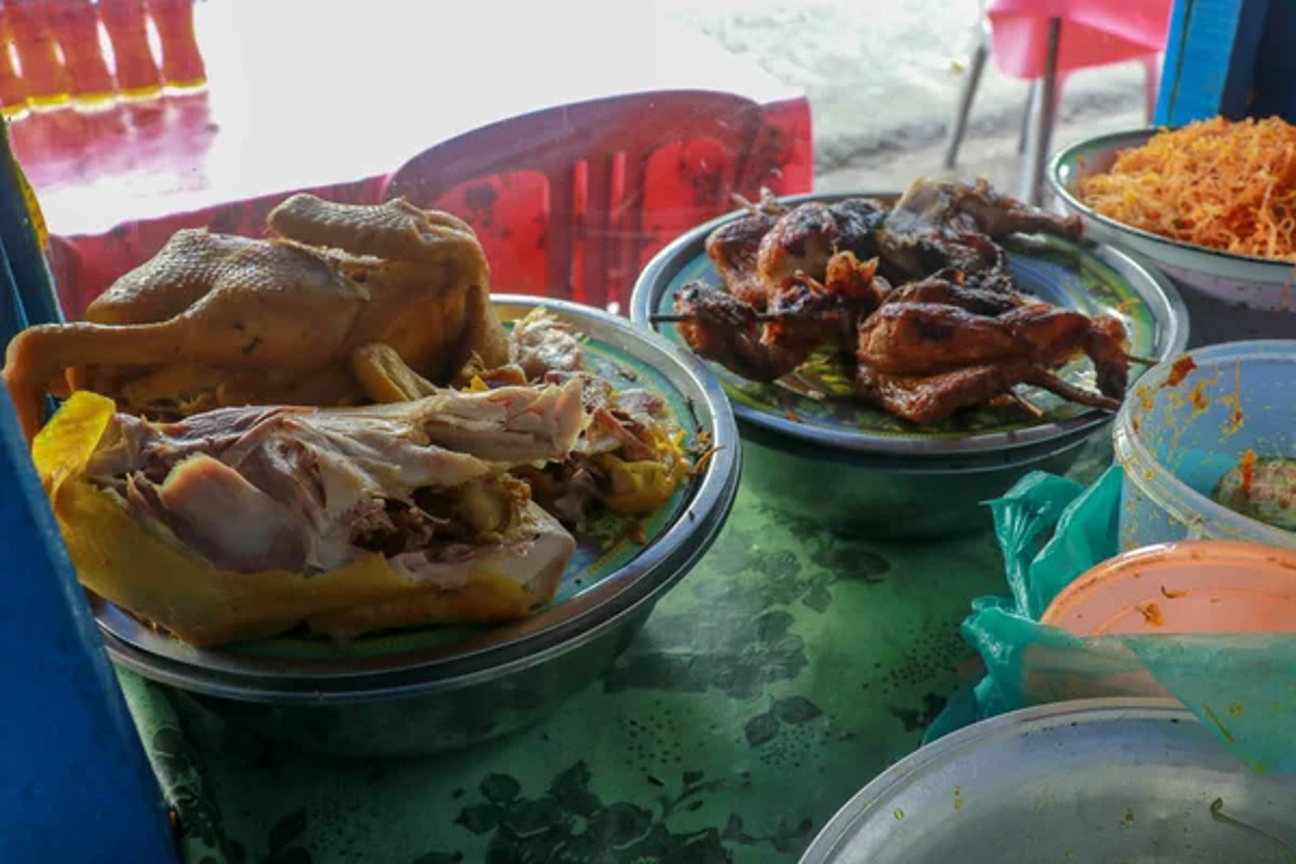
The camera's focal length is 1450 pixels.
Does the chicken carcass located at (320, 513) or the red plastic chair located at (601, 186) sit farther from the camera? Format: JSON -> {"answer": "red plastic chair"}
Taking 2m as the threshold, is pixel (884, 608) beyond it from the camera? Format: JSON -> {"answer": false}
